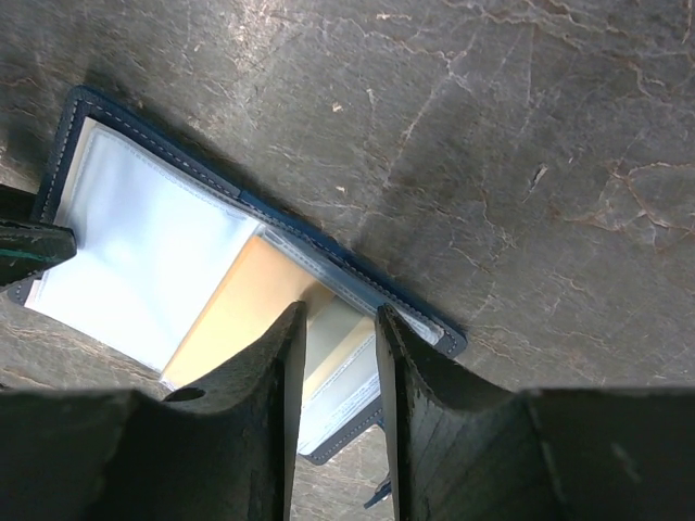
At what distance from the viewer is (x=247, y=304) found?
0.539ft

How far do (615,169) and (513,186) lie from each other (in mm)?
29

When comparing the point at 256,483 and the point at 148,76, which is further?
the point at 148,76

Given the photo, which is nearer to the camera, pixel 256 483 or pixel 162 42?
pixel 256 483

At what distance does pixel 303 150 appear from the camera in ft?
0.448

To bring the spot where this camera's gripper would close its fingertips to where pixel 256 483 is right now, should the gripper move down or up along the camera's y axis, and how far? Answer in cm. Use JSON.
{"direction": "down", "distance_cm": 1.8}

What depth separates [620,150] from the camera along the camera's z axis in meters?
0.124

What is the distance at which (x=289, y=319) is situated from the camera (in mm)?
125

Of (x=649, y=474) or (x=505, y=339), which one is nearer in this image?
(x=649, y=474)

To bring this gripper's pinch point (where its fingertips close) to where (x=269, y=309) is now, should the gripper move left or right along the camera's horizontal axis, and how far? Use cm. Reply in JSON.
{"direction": "left", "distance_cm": 2.7}

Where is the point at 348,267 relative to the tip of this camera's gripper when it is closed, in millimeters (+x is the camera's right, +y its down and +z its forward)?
(3, -16, 3)

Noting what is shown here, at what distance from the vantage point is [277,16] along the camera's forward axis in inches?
4.65

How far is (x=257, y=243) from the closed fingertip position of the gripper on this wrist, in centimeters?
3.8

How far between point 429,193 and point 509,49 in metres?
0.046

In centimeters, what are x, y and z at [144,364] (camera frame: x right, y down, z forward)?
(-9.2, 4.7, 19.4)

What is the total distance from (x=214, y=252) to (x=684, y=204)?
154 millimetres

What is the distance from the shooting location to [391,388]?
101 millimetres

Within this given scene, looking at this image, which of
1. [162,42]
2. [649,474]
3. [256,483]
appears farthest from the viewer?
[162,42]

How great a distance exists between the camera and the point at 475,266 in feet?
0.490

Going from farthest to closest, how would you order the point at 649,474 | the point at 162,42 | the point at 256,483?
1. the point at 162,42
2. the point at 256,483
3. the point at 649,474

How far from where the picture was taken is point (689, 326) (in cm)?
15.0

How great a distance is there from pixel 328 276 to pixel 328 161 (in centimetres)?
4.1

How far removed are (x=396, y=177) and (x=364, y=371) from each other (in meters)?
0.083

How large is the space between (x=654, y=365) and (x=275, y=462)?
0.153 m

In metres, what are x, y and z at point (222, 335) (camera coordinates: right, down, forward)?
(-0.051, 0.030, 0.174)

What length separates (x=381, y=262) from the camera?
153 mm

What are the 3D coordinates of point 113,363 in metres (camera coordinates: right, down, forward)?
(-0.110, 0.048, 0.200)
